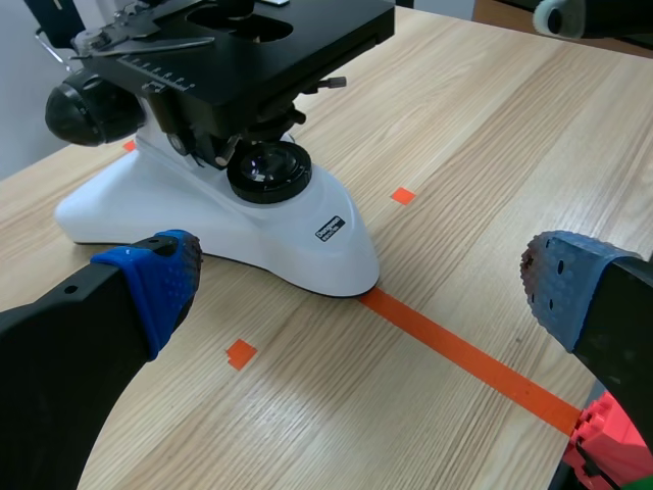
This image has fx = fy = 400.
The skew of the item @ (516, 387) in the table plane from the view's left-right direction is 40 deg.
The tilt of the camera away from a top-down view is 41 deg.
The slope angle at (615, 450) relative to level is 78 deg.
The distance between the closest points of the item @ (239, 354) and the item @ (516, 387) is 3.6 inches.
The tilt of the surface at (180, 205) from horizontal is 23 deg.
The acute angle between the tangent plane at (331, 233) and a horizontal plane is 20 deg.
